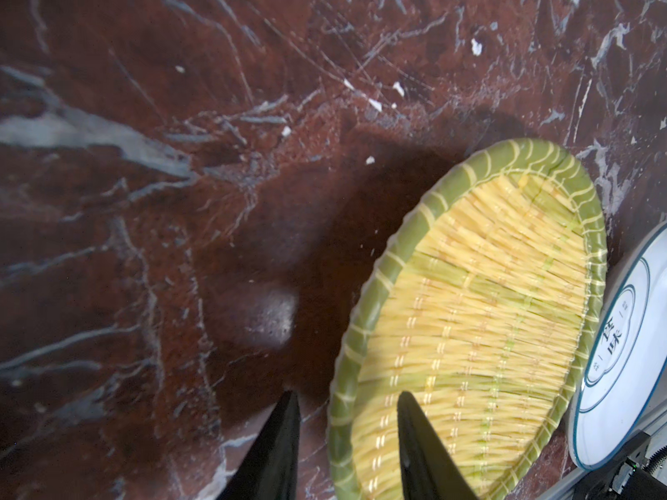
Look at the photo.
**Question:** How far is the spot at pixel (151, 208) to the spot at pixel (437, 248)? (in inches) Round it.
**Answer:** 4 in

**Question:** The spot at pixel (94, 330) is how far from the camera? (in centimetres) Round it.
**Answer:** 8 cm

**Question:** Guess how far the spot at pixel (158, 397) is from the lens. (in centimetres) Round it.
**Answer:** 9 cm

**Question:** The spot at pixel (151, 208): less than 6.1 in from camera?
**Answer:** Yes

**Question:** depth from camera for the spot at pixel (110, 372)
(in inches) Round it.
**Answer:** 3 in

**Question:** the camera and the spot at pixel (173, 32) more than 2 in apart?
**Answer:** Yes

